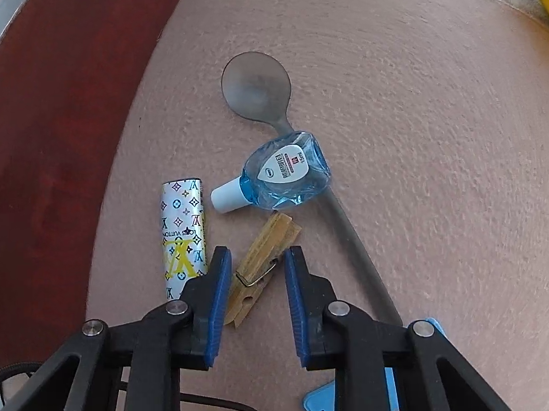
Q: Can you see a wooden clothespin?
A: Yes
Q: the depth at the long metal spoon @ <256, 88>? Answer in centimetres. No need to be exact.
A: 14 centimeters
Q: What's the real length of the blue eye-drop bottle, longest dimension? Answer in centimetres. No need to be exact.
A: 6 centimeters
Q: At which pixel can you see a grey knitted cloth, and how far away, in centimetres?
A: There isn't a grey knitted cloth in this view.
